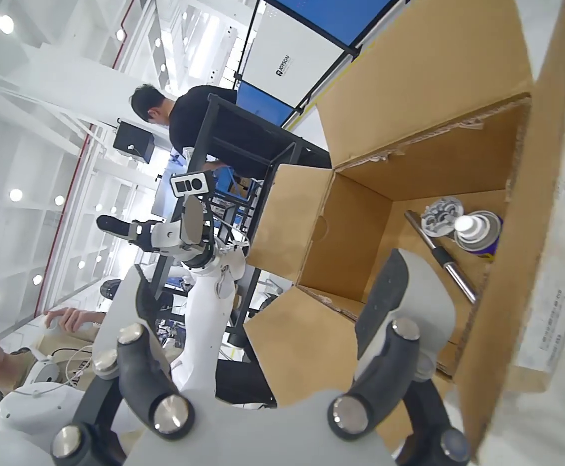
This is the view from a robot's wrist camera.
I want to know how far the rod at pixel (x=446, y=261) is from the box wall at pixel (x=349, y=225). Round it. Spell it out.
Seventeen centimetres.

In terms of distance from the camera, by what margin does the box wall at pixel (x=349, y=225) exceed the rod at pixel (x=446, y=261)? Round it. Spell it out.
Twelve centimetres.

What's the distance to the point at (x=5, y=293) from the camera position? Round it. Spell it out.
Three hundred sixty-two centimetres.

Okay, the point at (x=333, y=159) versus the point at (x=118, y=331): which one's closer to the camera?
The point at (x=118, y=331).

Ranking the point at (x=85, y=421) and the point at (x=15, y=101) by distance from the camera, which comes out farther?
The point at (x=15, y=101).

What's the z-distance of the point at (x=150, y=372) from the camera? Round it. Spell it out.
Seven centimetres.

